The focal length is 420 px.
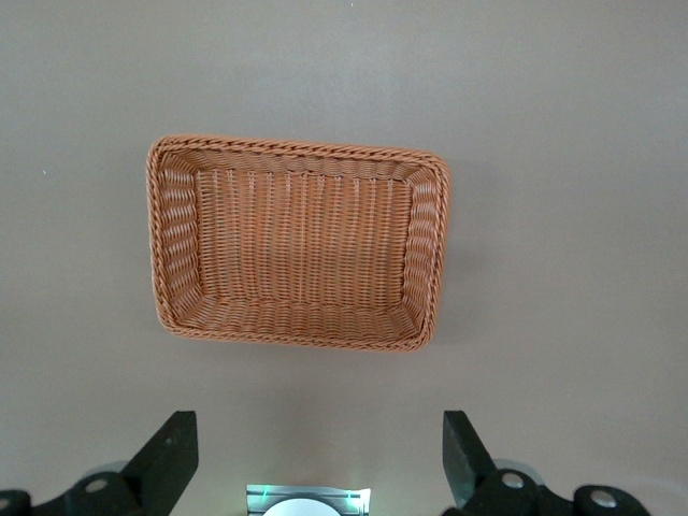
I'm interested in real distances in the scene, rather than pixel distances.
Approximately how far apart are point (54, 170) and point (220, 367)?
1.117 ft

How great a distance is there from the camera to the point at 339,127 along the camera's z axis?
1.695 ft

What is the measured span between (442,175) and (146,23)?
0.392 meters

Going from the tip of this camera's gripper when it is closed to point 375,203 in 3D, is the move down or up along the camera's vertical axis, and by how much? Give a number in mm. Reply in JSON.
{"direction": "up", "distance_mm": 138}

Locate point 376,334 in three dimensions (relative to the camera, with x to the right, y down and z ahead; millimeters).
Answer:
(38, 93, 538)

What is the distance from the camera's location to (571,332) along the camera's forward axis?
22.89 inches

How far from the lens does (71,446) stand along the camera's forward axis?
0.638 meters

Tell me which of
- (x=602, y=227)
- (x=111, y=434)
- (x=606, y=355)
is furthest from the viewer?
(x=111, y=434)

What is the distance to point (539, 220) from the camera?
0.543 metres

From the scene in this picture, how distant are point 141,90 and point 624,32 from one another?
582 mm

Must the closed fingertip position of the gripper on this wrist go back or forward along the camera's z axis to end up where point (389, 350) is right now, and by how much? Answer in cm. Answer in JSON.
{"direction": "forward", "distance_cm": 36.6}

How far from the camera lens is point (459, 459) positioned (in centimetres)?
12.6

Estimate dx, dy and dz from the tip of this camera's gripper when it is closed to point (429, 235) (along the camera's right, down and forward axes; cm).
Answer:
(10.9, -9.4, 33.7)

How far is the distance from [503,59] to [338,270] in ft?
1.080

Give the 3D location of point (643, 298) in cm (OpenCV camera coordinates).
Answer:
(40.7, 4.9, 56.7)

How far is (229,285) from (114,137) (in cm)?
23.6

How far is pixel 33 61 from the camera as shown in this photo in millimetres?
501

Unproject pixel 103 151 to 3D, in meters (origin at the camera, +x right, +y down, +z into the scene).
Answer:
(-0.310, -0.142, 0.526)

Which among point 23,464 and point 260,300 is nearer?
point 260,300

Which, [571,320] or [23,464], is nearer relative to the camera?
[571,320]

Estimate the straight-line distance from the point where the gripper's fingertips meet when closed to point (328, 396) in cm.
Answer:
46.6

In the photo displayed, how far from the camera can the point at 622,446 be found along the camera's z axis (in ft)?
2.058

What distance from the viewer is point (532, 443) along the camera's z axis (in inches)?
24.69

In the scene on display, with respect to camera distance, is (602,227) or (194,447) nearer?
(194,447)

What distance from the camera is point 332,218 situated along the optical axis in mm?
542

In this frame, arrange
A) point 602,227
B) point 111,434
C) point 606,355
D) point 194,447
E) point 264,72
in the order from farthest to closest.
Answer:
point 111,434 → point 606,355 → point 602,227 → point 264,72 → point 194,447

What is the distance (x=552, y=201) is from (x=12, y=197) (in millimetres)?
705
